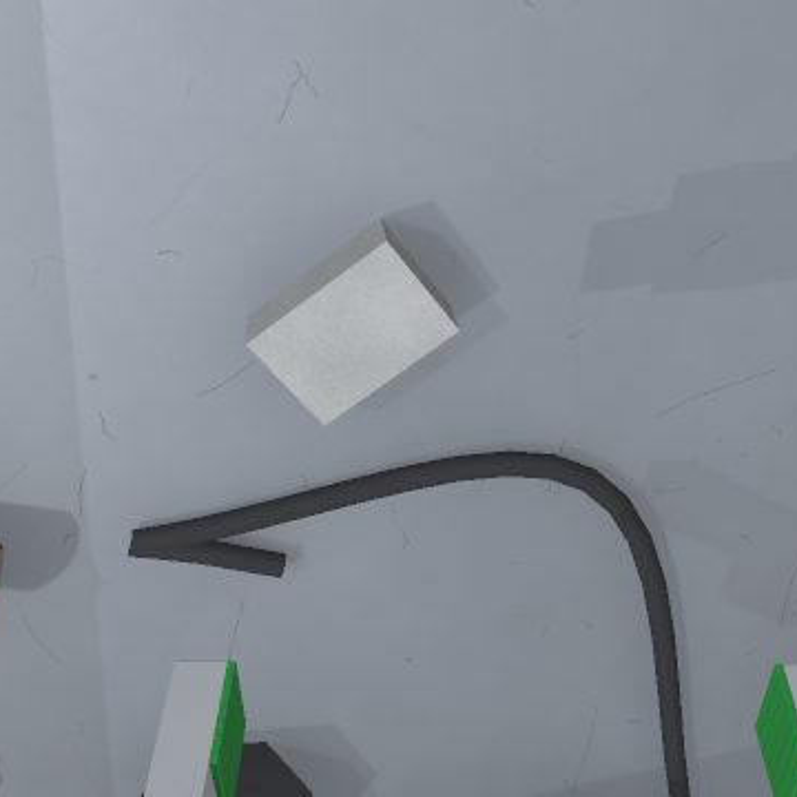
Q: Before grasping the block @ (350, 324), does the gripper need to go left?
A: Yes
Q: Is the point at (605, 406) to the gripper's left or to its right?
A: Right
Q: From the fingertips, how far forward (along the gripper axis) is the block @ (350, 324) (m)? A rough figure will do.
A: 0.08 m
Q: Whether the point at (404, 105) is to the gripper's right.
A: No
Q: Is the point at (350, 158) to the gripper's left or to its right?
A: Left
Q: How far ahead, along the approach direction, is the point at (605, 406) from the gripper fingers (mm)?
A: 94 mm
